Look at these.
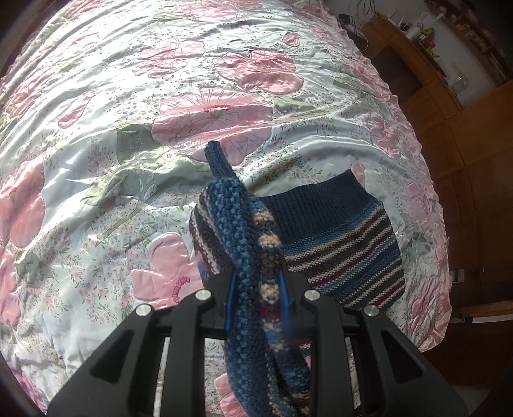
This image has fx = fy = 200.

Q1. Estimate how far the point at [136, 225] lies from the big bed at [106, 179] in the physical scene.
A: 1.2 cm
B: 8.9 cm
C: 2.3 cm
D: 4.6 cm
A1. B

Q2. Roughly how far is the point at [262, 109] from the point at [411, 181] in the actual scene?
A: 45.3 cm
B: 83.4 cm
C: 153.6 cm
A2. A

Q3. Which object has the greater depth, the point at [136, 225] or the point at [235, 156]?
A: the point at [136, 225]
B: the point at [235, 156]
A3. B

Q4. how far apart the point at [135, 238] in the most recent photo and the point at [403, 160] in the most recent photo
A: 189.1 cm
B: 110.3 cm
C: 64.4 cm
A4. C

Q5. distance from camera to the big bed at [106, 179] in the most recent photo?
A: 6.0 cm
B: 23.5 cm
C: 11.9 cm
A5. B

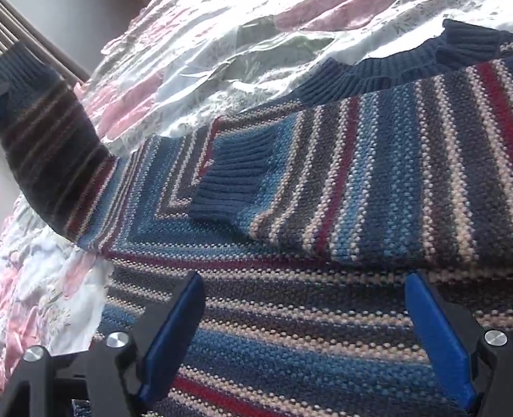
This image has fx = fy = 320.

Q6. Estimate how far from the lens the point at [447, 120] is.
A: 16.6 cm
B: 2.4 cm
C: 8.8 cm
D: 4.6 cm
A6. A

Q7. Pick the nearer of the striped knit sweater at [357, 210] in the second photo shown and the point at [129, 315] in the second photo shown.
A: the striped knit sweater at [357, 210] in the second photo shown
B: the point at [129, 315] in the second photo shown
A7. A

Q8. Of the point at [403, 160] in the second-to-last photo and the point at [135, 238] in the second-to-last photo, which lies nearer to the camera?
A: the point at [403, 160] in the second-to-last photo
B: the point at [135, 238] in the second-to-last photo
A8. B

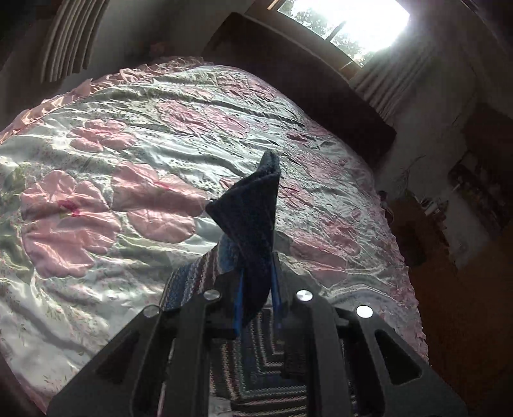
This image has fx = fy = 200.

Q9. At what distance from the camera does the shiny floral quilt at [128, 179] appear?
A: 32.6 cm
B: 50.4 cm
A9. A

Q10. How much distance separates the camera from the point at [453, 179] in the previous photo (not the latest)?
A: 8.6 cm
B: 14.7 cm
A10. B

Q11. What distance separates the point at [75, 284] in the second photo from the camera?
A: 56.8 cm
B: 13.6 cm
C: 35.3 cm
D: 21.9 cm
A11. C

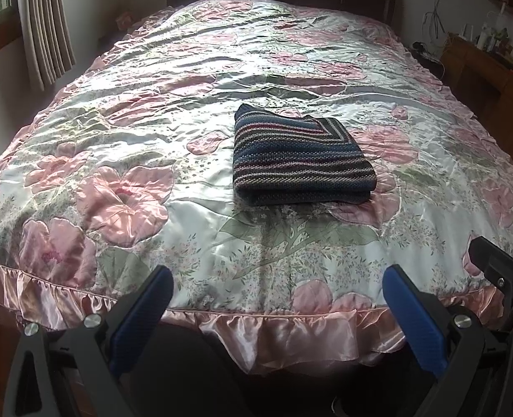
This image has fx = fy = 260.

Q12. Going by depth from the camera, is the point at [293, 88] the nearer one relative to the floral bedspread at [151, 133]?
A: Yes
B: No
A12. B

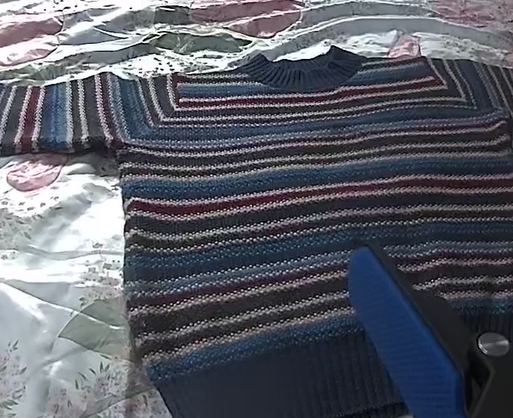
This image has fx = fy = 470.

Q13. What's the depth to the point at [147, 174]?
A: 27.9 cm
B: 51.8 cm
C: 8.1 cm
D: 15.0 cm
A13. B

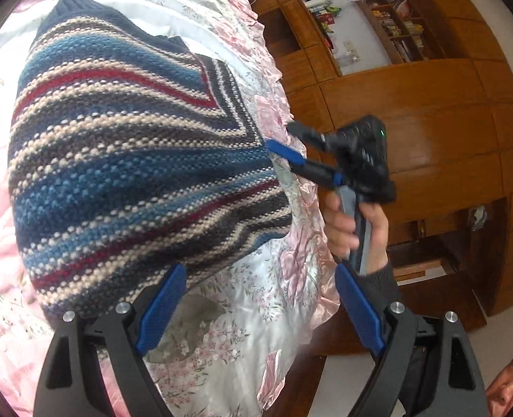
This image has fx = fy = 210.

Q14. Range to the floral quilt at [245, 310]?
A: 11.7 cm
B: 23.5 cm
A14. B

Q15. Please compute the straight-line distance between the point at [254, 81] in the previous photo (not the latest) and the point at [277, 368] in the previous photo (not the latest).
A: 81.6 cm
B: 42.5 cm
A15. B

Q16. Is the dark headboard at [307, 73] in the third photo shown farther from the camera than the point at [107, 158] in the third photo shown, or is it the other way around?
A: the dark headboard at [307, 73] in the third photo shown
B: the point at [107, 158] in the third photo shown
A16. A

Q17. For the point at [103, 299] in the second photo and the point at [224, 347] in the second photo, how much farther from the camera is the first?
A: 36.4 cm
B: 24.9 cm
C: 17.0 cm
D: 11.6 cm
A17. D

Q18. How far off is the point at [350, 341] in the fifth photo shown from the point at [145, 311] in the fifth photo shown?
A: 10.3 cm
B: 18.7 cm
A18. B

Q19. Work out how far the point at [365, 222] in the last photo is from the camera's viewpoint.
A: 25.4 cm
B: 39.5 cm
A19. A

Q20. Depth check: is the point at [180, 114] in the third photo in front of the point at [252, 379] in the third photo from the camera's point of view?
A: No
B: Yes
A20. A

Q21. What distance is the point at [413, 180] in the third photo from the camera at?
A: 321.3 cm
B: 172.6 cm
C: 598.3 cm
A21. B

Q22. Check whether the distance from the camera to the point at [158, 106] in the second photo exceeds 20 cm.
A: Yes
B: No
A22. A

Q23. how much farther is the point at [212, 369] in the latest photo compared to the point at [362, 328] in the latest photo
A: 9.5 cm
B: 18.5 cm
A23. A

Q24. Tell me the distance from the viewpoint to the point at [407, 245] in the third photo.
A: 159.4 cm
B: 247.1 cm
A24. A

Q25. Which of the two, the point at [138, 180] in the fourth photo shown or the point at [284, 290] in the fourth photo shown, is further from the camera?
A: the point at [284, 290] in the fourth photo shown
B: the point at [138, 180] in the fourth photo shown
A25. B

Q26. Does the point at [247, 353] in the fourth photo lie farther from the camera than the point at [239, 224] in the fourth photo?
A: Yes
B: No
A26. B

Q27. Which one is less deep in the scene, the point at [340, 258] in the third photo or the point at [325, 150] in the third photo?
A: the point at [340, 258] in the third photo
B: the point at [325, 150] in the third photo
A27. A

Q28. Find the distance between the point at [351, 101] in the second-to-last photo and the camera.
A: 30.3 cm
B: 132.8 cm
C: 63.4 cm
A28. C

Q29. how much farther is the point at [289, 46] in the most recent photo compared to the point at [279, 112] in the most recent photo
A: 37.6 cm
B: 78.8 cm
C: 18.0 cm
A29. B

